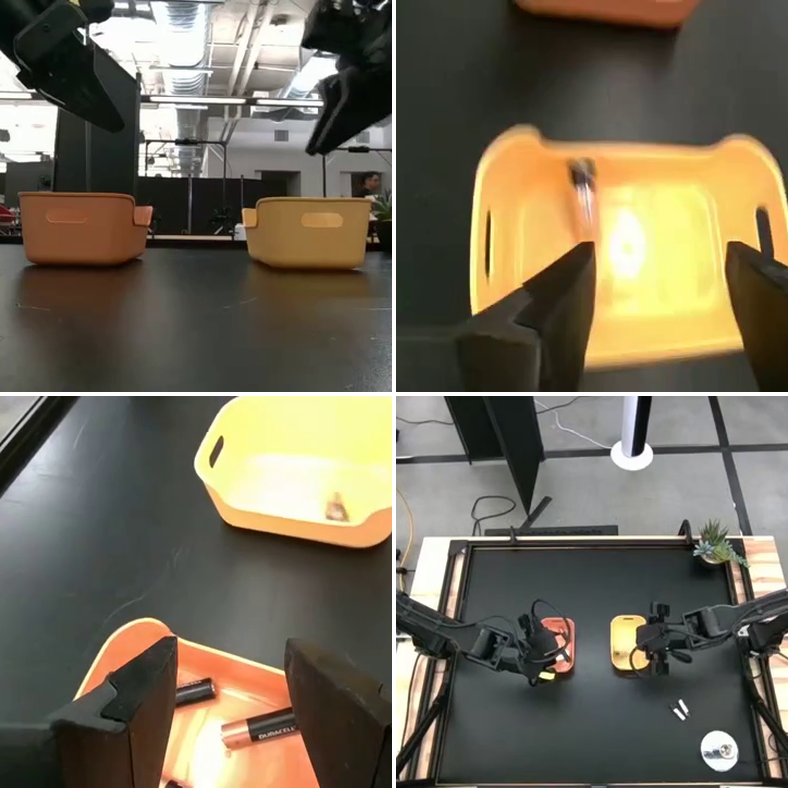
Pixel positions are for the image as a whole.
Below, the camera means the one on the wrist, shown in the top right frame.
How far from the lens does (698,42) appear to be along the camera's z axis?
29.2 cm

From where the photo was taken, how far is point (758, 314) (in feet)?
0.256

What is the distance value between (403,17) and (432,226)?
0.157 m

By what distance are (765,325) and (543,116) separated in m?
0.207

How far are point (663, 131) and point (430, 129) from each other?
159 mm

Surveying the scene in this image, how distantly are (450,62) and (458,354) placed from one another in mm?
263

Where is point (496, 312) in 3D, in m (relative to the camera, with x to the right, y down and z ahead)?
(-0.017, 0.021, 0.065)

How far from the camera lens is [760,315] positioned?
0.077m

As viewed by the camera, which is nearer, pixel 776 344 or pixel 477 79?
pixel 776 344

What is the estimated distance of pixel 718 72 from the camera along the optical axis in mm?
284

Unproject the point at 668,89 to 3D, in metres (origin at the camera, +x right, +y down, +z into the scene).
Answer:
(0.061, -0.084, 0.271)

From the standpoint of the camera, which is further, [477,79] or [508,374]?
[477,79]

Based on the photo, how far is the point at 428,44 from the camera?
259mm

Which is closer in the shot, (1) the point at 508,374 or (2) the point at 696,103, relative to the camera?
(1) the point at 508,374

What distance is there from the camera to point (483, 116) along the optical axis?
9.62 inches

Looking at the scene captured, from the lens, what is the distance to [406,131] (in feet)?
0.777

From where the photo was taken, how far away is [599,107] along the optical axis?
0.258 metres
